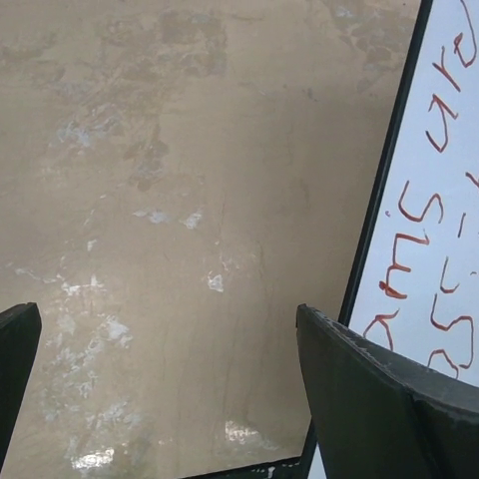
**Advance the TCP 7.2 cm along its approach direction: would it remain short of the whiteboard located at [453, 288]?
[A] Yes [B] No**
A

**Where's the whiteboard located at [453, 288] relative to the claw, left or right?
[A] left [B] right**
B

